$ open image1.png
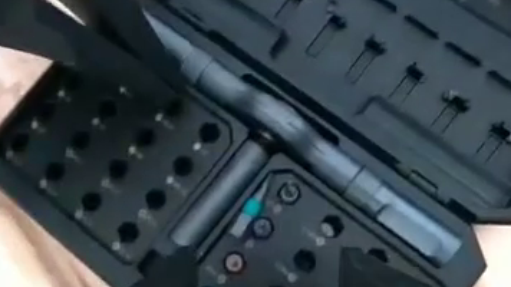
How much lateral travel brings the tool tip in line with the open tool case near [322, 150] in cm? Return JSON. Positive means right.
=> {"right_cm": 1.9}
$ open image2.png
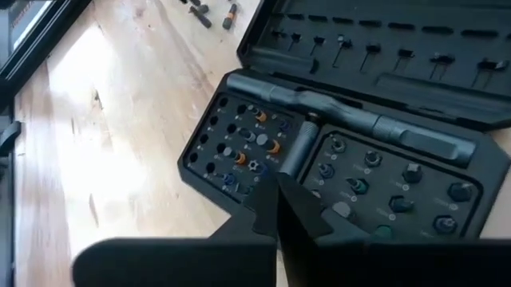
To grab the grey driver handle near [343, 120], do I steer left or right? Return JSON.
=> {"result": "right"}
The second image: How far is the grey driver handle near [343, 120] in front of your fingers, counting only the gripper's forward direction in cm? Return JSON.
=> {"result_cm": 3.4}
